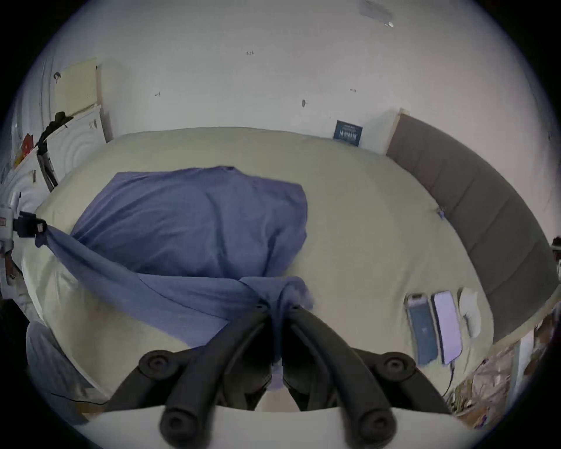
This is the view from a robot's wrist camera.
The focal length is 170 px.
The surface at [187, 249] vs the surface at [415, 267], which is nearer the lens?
surface at [187, 249]

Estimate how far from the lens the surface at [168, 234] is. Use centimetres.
24.1

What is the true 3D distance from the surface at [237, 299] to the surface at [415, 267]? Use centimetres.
36.5

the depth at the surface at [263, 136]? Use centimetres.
74.7

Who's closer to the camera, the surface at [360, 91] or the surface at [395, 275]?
surface at [395, 275]

